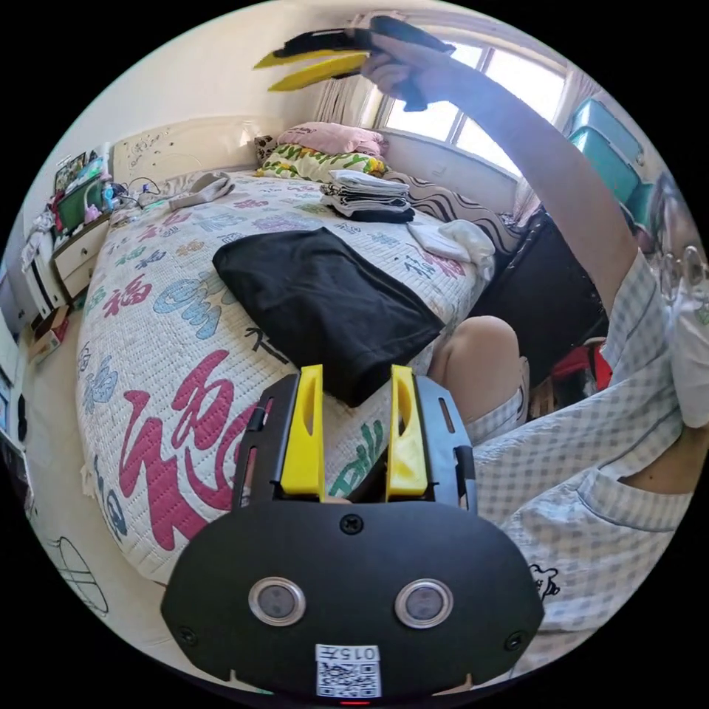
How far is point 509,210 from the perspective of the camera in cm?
97.6

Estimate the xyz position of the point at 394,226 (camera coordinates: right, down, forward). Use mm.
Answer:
(128, -486, 646)

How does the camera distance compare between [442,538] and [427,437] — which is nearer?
[442,538]

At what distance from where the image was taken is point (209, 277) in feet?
0.955

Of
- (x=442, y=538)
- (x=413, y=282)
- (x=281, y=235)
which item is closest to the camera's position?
(x=442, y=538)

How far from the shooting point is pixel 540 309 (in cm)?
74.4

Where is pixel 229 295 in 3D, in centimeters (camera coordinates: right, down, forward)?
(-20.1, -10.2, 27.5)

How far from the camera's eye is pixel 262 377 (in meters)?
0.205

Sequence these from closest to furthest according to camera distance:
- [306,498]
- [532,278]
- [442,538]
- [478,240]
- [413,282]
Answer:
[442,538] < [306,498] < [413,282] < [478,240] < [532,278]

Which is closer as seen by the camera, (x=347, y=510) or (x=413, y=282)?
(x=347, y=510)

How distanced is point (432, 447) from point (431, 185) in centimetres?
161.3

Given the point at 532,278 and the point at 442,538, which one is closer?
the point at 442,538

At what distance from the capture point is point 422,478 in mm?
63

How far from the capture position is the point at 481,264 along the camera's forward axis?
63.3 centimetres

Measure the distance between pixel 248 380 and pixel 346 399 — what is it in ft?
0.352

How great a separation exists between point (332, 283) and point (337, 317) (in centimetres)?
7.8

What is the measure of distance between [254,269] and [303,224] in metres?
0.307

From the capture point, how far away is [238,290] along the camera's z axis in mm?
261

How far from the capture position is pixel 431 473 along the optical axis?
0.064 m

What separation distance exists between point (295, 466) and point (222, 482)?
0.127 metres

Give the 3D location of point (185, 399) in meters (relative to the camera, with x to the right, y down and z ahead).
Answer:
(-0.171, 0.038, 0.158)

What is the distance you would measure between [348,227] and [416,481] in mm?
643

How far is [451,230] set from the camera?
2.167 ft
